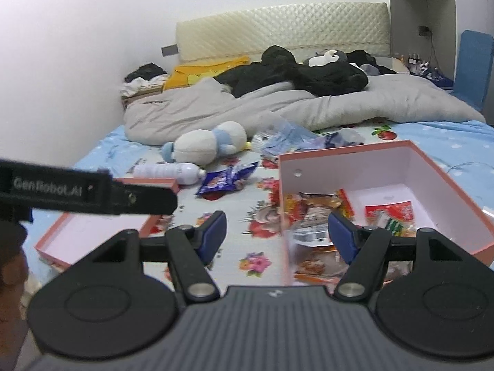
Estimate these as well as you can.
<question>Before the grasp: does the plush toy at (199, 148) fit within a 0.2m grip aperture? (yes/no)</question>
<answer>yes</answer>
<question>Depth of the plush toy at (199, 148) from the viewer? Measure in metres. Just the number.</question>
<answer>0.689</answer>
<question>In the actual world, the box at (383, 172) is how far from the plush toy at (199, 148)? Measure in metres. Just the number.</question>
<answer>0.483</answer>
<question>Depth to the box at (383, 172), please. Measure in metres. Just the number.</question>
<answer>0.564</answer>
